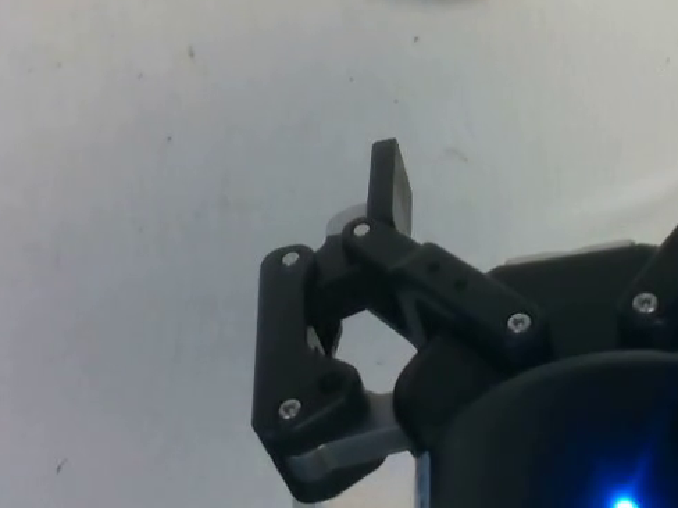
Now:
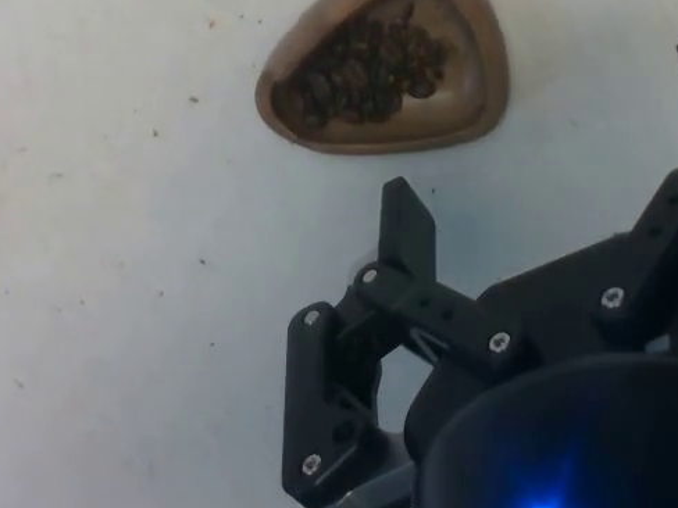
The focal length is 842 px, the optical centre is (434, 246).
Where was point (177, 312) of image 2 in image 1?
[149, 94]
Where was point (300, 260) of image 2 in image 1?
[282, 71]
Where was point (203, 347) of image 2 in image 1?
[161, 135]
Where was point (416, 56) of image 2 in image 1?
out of view
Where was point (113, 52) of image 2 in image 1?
out of view
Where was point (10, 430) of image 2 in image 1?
out of view
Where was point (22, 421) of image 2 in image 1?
out of view
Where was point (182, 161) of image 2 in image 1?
out of view
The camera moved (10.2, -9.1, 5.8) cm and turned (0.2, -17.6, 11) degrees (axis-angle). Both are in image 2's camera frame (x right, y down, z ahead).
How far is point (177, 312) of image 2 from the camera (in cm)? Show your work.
Same point in image 1: (149, 94)
Lens distortion: small
With the camera's turn undone = (149, 94) rotated by (-0.2, 17.6, -11) degrees = (395, 135)
Parallax in x = 395 - 177 = 218 px
Pixels from centre = 395 - 434 = -39 px
Depth = (focal length · move right - pixels from centre · move ahead) / parallax = (842 · 10.2 - (-39) · 5.8) / 218 = (8588.4 - (-226.2)) / 218 = 8814.6 / 218 = 40.4 cm
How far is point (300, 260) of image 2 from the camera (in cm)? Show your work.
Same point in image 1: (282, 71)
Lens distortion: small
With the camera's turn undone = (282, 71) rotated by (-0.2, 17.6, -11) degrees = (511, 83)
Parallax in x = 511 - 300 = 211 px
Pixels from centre = 511 - 434 = 77 px
Depth = (focal length · move right - pixels from centre · move ahead) / parallax = (842 · 10.2 - 77 · 5.8) / 211 = (8588.4 - 446.6) / 211 = 8141.8 / 211 = 38.6 cm
